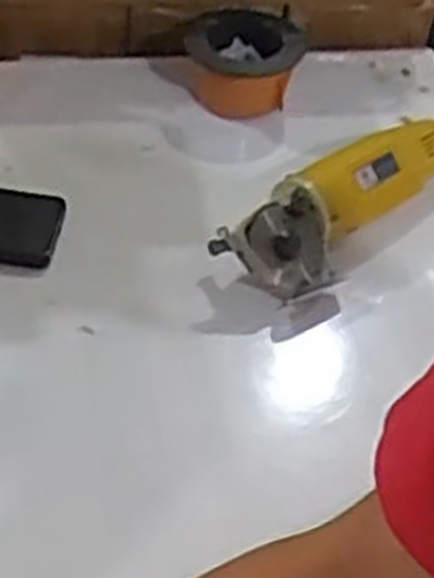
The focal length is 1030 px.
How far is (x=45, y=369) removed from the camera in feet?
2.387

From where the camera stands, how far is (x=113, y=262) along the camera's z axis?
811mm

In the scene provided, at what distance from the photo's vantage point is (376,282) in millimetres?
821

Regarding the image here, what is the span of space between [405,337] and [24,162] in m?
0.353

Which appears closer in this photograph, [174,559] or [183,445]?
[174,559]

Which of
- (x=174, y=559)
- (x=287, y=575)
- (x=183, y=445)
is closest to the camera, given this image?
(x=287, y=575)

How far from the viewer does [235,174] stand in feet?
2.975

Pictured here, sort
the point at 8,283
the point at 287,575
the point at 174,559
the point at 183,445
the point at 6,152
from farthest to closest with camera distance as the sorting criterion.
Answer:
the point at 6,152 → the point at 8,283 → the point at 183,445 → the point at 174,559 → the point at 287,575

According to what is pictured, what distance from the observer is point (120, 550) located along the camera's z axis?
64.6 cm

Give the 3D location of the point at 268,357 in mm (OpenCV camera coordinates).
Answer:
(38, 51, 764)

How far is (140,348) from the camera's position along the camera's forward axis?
2.476 feet

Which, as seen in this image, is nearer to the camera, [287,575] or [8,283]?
[287,575]

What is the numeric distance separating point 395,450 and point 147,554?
0.899 feet

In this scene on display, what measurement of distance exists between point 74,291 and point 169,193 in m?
0.141

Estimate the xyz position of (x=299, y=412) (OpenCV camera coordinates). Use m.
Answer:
(0.059, 0.088, 0.736)

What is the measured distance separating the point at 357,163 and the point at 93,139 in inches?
9.42

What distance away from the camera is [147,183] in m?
0.894

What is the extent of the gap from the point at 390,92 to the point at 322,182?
228mm

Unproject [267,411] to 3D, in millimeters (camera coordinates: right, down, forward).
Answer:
(36, 87, 735)

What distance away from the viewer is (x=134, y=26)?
989 millimetres

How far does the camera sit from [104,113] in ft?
3.150

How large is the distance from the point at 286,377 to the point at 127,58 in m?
0.402

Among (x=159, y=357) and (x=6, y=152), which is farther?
(x=6, y=152)
